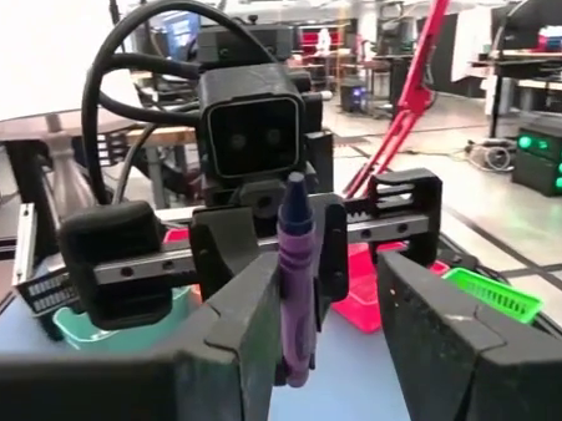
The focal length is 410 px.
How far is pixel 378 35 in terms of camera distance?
4879 millimetres

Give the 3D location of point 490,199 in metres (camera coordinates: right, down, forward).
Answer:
(1.574, -0.080, 2.991)

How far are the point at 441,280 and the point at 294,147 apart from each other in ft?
0.438

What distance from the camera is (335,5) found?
4923 mm

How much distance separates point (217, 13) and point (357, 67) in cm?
507.5

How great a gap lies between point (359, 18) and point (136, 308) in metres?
5.433

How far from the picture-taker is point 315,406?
413mm

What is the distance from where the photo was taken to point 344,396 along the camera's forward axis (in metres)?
0.422

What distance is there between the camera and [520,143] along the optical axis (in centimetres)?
311.3

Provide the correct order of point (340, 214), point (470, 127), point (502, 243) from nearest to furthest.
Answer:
point (340, 214)
point (502, 243)
point (470, 127)

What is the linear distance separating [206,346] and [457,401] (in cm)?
4.1

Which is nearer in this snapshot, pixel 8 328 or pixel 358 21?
pixel 8 328

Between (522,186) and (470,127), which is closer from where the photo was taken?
(522,186)

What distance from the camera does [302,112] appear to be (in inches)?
7.56

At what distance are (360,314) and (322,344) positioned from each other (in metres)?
0.062

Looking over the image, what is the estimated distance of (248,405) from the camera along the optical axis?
0.067 meters

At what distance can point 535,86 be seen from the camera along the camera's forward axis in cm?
311.1

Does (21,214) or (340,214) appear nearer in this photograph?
(340,214)

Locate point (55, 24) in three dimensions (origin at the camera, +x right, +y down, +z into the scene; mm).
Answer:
(-307, -254, 552)

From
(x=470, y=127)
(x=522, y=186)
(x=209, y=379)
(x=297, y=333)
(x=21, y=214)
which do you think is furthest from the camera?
(x=470, y=127)

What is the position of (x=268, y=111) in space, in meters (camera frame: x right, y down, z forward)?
(-0.006, -0.046, 0.187)

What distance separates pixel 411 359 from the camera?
0.083 m

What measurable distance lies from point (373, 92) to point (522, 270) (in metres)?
3.397
